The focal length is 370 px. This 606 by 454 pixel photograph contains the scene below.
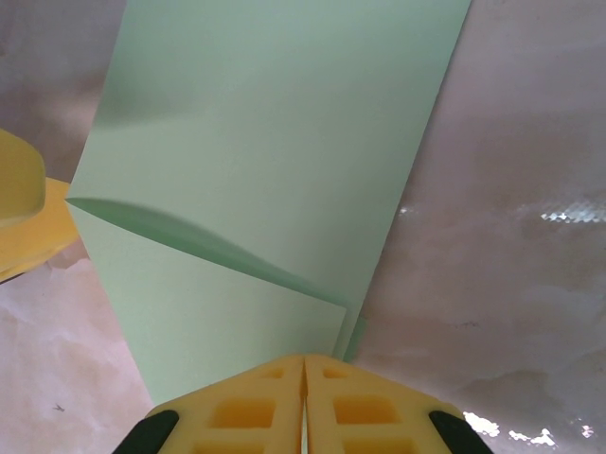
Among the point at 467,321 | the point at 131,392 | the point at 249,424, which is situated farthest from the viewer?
the point at 131,392

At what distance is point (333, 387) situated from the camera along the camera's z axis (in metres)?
0.072

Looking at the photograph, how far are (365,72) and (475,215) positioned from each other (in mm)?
46

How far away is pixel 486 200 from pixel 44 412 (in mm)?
187

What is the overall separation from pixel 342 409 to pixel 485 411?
0.159 feet

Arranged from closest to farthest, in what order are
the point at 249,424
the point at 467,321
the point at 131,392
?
the point at 249,424 → the point at 467,321 → the point at 131,392

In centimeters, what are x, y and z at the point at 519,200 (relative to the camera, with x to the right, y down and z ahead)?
(5.1, -0.7, 8.8)

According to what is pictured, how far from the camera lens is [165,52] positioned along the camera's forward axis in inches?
4.54

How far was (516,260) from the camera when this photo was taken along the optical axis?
89 mm

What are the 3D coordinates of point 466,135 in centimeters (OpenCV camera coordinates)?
(4.0, -2.3, 9.0)

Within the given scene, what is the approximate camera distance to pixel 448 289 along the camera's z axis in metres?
0.095

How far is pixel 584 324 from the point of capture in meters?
0.086

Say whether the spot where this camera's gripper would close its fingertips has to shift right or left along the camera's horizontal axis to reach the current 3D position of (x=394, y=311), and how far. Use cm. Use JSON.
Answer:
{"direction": "right", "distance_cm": 2.4}

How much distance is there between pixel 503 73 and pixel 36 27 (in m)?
0.155

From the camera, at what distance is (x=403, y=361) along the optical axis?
10.1cm

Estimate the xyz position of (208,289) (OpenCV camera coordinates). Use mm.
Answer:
(-27, 17, 104)

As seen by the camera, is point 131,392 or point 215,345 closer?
point 215,345

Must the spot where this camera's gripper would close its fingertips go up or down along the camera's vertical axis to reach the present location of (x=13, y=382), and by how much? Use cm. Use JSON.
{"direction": "down", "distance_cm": 3.0}

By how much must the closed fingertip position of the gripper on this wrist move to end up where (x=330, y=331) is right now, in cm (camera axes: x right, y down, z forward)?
(0.7, -0.8, 0.7)

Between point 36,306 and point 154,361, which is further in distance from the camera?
point 36,306

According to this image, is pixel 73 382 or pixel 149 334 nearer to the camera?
pixel 149 334

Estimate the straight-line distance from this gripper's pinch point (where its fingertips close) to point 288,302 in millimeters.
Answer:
19

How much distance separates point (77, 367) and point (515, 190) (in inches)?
6.44

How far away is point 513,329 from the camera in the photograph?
0.298ft

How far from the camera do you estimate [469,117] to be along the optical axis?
9.0 cm

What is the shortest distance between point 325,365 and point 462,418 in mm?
30

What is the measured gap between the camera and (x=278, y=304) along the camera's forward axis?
0.334ft
